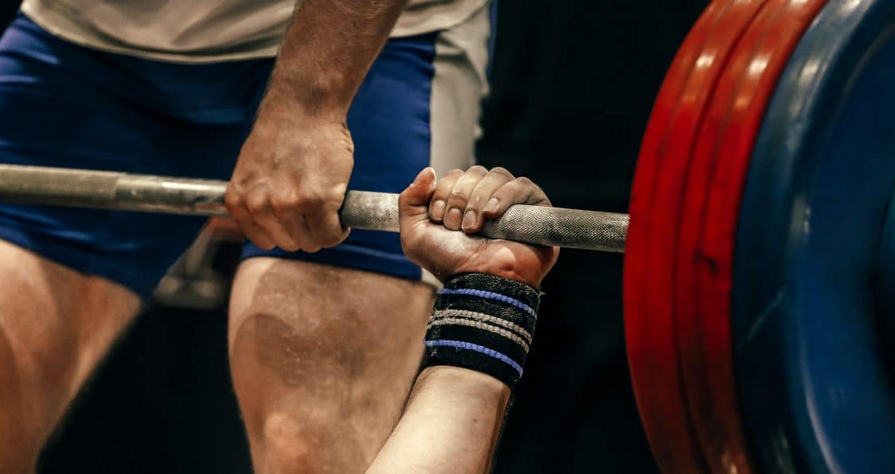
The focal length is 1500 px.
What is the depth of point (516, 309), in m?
1.07
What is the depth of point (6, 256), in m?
1.27
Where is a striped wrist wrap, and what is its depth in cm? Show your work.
Pixel: (482, 325)
Endpoints: (426, 338), (536, 314)
Size in the image = sqrt((536 - 426)^2 + (338 - 314)^2) = 113 px
Real size ≈ 8.0 cm
Depth = focal length * real size / size in the image = 1500 * 8.0 / 113 = 106.2 cm
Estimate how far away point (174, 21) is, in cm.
127.8
